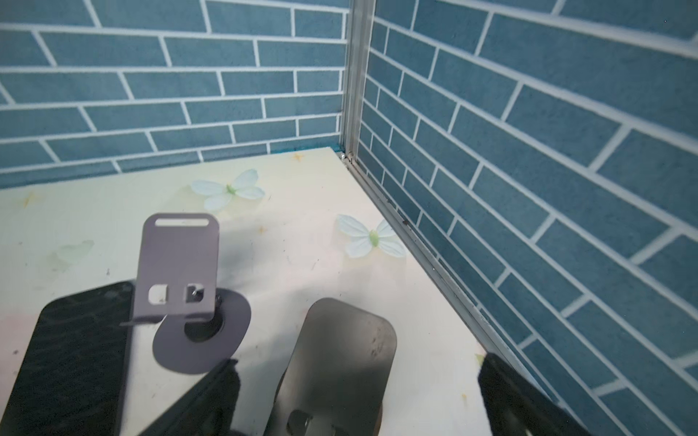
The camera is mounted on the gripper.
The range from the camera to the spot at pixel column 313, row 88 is 47.3 centimetres.
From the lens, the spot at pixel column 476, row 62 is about 27.1 centimetres away.
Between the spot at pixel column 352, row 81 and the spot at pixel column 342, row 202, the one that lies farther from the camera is the spot at pixel column 352, row 81.
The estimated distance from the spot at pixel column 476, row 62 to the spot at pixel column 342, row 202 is 24.8 centimetres.
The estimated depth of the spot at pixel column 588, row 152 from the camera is 20.2 centimetres.
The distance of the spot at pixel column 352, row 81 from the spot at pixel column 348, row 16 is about 9.3 centimetres.
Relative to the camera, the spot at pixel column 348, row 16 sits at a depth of 42.4 centimetres.
